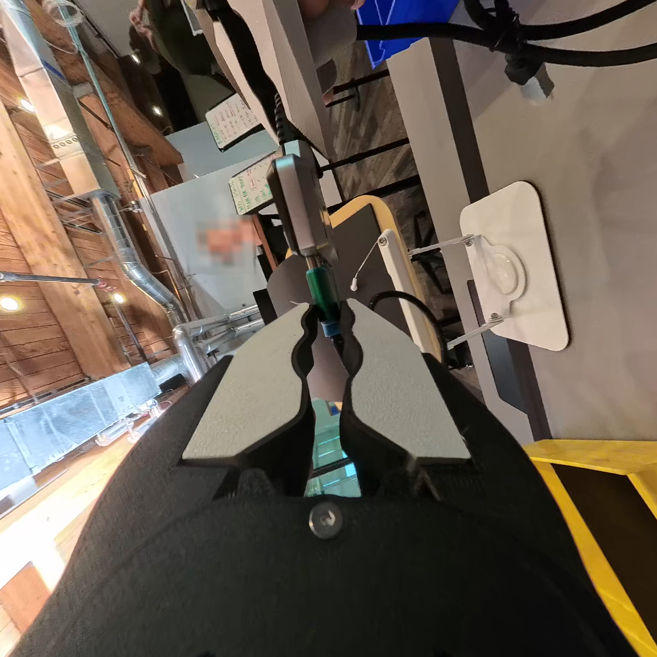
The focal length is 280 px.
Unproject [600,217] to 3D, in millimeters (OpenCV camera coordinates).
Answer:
(262, -107, 266)

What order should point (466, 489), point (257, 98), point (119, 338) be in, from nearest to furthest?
point (466, 489), point (257, 98), point (119, 338)

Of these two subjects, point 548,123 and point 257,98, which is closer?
point 257,98

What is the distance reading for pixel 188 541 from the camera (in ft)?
0.15

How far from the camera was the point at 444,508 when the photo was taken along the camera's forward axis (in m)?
0.05

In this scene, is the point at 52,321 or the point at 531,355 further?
the point at 52,321

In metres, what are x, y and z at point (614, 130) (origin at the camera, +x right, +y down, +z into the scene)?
(0.240, -0.166, 0.231)

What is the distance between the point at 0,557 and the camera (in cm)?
134.0

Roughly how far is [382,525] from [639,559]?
46.4 centimetres

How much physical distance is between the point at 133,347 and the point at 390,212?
4.15m

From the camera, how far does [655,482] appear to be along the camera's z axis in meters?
0.23

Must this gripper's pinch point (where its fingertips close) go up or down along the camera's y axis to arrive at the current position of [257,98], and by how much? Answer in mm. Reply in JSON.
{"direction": "up", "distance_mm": 123}

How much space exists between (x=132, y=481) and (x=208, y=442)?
1.6 centimetres

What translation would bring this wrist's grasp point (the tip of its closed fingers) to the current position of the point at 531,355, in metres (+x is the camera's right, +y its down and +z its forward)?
(0.315, 0.052, 0.284)

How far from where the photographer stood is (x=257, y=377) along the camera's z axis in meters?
0.08

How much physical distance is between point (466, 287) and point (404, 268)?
0.820 ft

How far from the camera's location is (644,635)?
303 millimetres

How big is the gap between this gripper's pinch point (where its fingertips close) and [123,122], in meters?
7.08

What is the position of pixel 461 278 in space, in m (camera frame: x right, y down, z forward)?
(0.264, -0.099, 0.547)

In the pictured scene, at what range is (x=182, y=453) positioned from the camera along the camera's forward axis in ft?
0.21

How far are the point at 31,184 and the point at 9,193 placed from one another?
0.688 ft

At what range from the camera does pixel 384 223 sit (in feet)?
1.21

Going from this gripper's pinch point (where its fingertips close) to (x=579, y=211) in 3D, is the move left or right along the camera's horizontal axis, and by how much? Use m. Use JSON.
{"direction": "right", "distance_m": 0.257}

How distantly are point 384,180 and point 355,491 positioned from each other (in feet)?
16.22

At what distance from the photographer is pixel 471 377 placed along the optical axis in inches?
92.52

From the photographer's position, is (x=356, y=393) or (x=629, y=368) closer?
(x=356, y=393)

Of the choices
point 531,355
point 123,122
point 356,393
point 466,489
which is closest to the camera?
point 466,489
